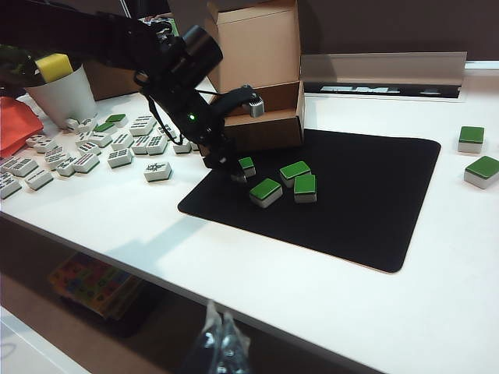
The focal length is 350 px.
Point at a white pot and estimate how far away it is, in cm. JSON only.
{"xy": [66, 97], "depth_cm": 92.0}
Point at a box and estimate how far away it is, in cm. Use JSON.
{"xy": [257, 37], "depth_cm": 81.9}
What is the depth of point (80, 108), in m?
0.955
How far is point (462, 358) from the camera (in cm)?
33.5
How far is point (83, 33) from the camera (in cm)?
40.4
